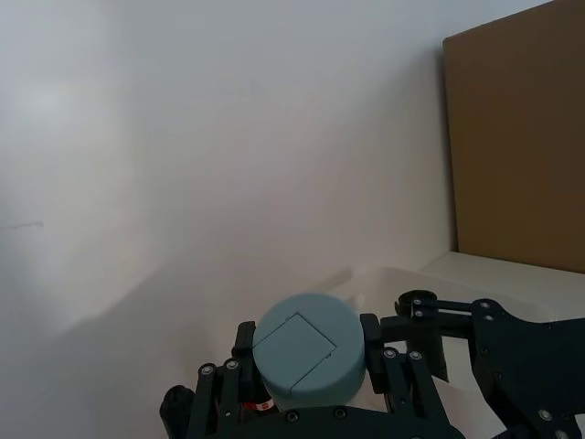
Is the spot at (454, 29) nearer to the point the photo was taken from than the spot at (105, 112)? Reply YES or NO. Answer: NO
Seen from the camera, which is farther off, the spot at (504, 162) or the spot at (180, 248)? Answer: The spot at (504, 162).
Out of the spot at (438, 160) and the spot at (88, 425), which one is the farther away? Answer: The spot at (438, 160), by depth.
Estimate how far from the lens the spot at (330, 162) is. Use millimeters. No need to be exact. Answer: That's 670 mm.
